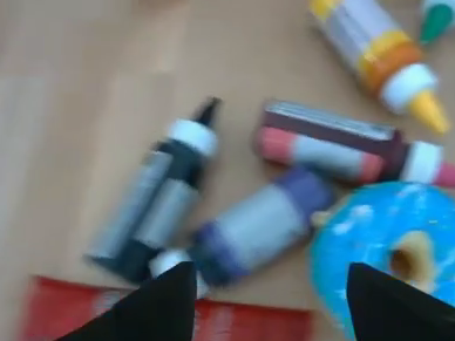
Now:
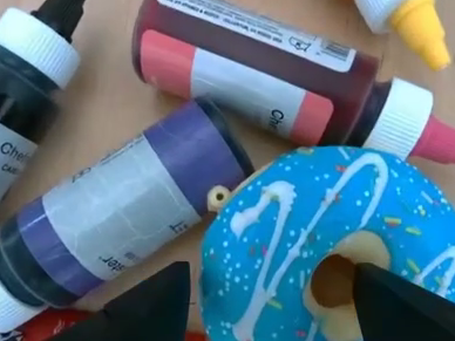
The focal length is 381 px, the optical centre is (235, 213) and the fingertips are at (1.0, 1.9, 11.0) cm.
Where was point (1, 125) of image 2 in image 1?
[183, 184]
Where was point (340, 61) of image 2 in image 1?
[382, 134]
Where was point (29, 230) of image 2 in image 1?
[210, 238]
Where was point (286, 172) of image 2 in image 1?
[363, 199]
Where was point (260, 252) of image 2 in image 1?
[353, 246]
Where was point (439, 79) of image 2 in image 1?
[443, 138]
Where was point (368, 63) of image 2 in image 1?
[398, 134]
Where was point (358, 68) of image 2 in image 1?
[395, 137]
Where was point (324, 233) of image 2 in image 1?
[392, 232]
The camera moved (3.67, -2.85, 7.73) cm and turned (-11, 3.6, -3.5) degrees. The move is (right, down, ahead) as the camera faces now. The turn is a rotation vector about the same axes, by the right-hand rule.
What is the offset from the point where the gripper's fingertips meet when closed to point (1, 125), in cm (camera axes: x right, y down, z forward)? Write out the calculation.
Match in image 1: (183, 184)
Lens distortion: small
Corrected for the turn = (183, 184) rotated by (11, -3.6, 3.5) degrees = (160, 104)
Shift in x = 160 - 1 = 159 px
Pixels from centre = 160 - 235 = -75 px
Depth = (focal length * move right - pixels from centre * move ahead) / shift = (381 * 3.67 - (-75) * 7.73) / 159 = (1398.27 - (-579.75)) / 159 = 1978.02 / 159 = 12.4 cm
Right of the camera = (x - centre x) * depth / focal length = (1 - 235) * 12.4 / 381 = -7.6 cm
Down from the camera = (y - centre y) * depth / focal length = (125 - 213) * 12.4 / 381 = -2.9 cm
From the fingertips = (right, down, depth) - fingertips = (-7.6, -2.9, 12.4) - (1.0, 1.9, 11.0) = (-8.6, -4.8, 1.4) cm
Would closing now pinch that exact spot? no
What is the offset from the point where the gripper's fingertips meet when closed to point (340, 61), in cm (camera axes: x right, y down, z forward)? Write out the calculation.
Match in image 1: (382, 134)
Lens distortion: small
Corrected for the turn = (382, 134) rotated by (11, -3.6, 3.5) degrees = (370, 65)
Shift in x = 370 - 340 = 30 px
Pixels from centre = 370 - 235 = 135 px
Depth = (focal length * move right - pixels from centre * move ahead) / shift = (381 * 3.67 - 135 * 7.73) / 30 = (1398.27 - 1043.55) / 30 = 354.72 / 30 = 11.8 cm
Right of the camera = (x - centre x) * depth / focal length = (340 - 235) * 11.8 / 381 = 3.3 cm
Down from the camera = (y - centre y) * depth / focal length = (61 - 213) * 11.8 / 381 = -4.7 cm
From the fingertips = (right, down, depth) - fingertips = (3.3, -4.7, 11.8) - (1.0, 1.9, 11.0) = (2.3, -6.6, 0.8) cm
Would closing now pinch that exact spot? no
